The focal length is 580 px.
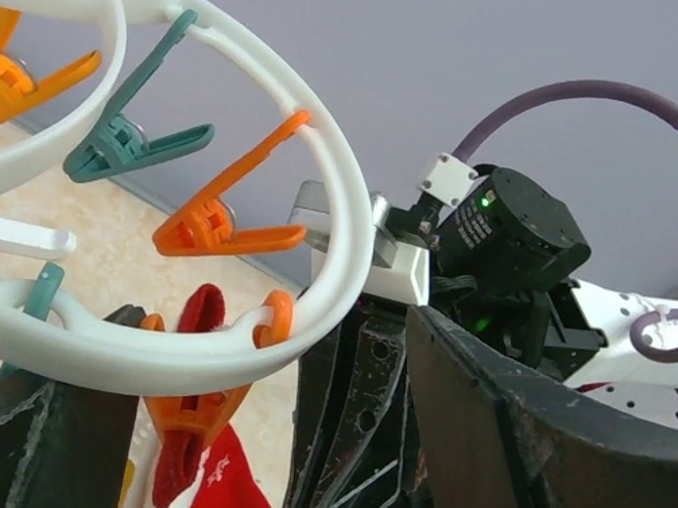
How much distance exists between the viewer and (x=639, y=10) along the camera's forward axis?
0.595m

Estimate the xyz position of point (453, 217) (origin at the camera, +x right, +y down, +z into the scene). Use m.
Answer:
(0.063, -0.021, 0.336)

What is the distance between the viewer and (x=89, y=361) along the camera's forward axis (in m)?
0.090

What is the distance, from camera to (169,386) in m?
0.102

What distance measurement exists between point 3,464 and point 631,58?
691 millimetres

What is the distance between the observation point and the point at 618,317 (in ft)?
1.357

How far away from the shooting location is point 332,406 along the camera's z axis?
10.90 inches

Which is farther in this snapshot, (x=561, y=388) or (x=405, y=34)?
(x=405, y=34)

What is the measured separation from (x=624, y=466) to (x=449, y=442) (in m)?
0.057

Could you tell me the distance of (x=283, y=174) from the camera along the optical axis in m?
0.774

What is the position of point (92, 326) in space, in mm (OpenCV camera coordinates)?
(-41, 12, 94)

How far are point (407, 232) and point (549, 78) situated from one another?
1.559 ft

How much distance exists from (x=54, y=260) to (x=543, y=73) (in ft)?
1.869

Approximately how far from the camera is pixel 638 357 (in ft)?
1.338

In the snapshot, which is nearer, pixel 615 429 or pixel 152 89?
pixel 615 429

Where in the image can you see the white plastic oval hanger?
(97,357)

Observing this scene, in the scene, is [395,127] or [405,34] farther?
[395,127]

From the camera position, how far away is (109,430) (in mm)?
111

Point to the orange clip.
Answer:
[194, 415]
